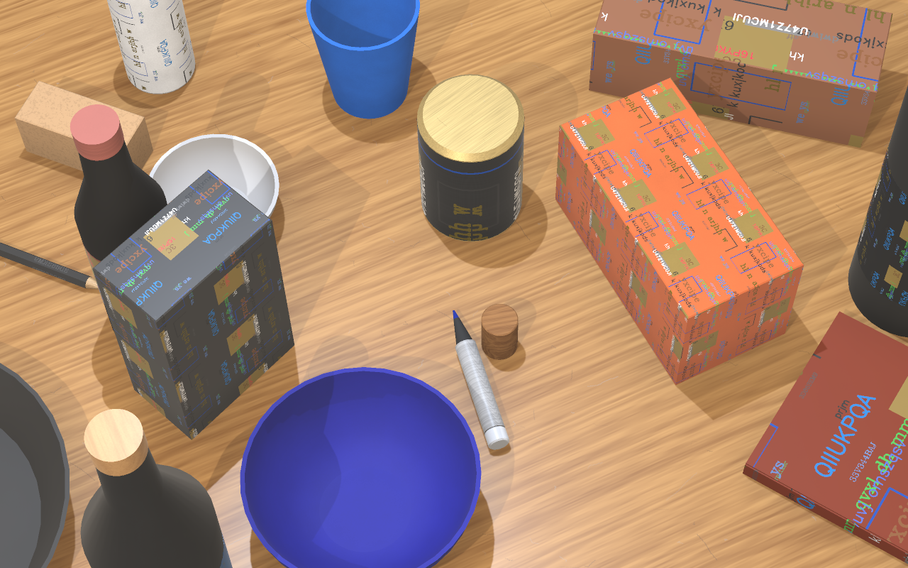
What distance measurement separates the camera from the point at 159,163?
4.481 feet

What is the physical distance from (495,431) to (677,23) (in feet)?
1.108

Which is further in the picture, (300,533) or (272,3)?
(272,3)

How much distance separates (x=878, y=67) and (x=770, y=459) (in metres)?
0.305

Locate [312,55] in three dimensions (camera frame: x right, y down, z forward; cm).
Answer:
(-11.0, -17.7, 146.0)

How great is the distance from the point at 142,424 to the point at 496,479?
0.247 metres

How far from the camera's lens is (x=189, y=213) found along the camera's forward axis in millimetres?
1191

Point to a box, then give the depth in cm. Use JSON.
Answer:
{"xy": [198, 302], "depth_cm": 117.8}

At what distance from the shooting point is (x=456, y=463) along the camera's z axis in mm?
1246

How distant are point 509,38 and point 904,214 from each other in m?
0.380

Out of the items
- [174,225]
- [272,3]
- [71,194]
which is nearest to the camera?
[174,225]

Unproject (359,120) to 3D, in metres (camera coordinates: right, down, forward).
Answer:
(-0.072, -0.124, 1.427)

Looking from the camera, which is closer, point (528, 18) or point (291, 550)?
point (291, 550)

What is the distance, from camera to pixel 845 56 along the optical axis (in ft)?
4.474

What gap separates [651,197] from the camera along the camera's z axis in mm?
1275

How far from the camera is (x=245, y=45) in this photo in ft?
4.809

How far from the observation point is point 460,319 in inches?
52.22

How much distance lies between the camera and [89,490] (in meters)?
1.273
